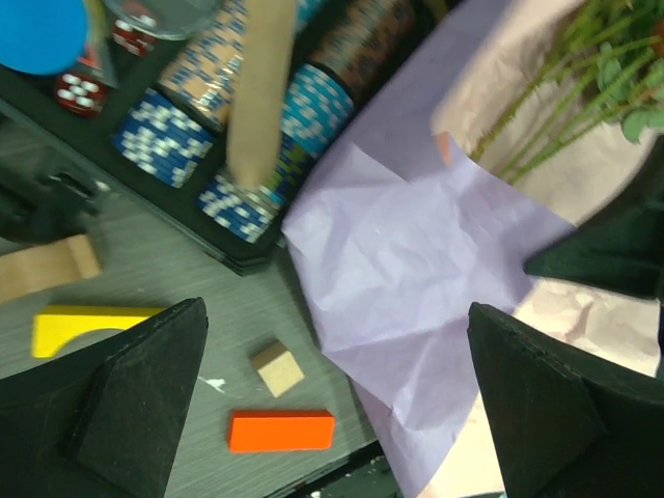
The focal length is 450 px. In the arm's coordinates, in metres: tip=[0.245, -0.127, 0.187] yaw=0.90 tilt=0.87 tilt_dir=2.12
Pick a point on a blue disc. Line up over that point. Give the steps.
Blue disc: pixel (27, 31)
Spot straight below the gripper: (255, 267)
Offset right in the picture ≈ -0.107 m
Offset up in the picture ≈ 0.113 m
Picture right, in the arm's axes = (cos(yaw), sin(yaw)) = (cos(0.90), sin(0.90)) = (0.622, 0.783)
Picture up, in the arm's axes = (-sin(yaw), cos(yaw)) = (-0.783, 0.622)
Move = offset right × picture right + offset up × picture up = -0.107 × (0.622, 0.783) + 0.113 × (-0.783, 0.622) = (-0.155, -0.013) m
Goal = tip + move = (0.245, -0.127) + (-0.155, -0.013) = (0.090, -0.140) m
Distance to move = √((-0.155)² + (-0.013)²) = 0.156 m
Lined up before the move (within 0.02 m)? 0.156 ≥ 0.02, so no
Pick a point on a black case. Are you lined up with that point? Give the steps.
Black case: pixel (30, 218)
Spot straight below the gripper: (255, 267)
Offset right in the picture ≈ -0.117 m
Offset up in the picture ≈ 0.028 m
Picture right, in the arm's axes = (cos(yaw), sin(yaw)) = (cos(0.90), sin(0.90)) = (0.622, 0.783)
Picture up, in the arm's axes = (-sin(yaw), cos(yaw)) = (-0.783, 0.622)
Move = offset right × picture right + offset up × picture up = -0.117 × (0.622, 0.783) + 0.028 × (-0.783, 0.622) = (-0.095, -0.074) m
Goal = tip + move = (0.245, -0.127) + (-0.095, -0.074) = (0.150, -0.201) m
Distance to move = √((-0.095)² + (-0.074)²) = 0.120 m
Lined up (within 0.02 m)? 0.120 ≥ 0.02, so no
